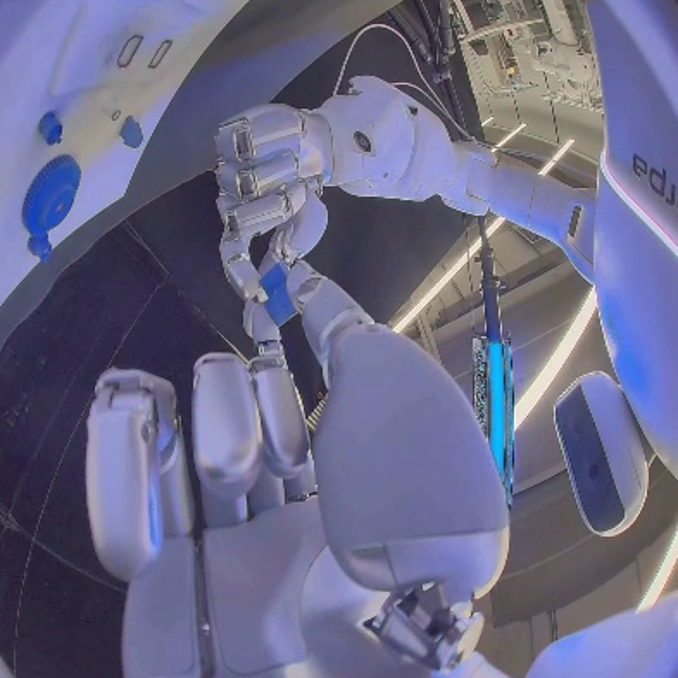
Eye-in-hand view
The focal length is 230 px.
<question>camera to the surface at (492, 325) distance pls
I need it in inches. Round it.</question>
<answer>23 inches</answer>
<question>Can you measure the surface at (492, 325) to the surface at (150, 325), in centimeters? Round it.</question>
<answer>108 centimeters</answer>
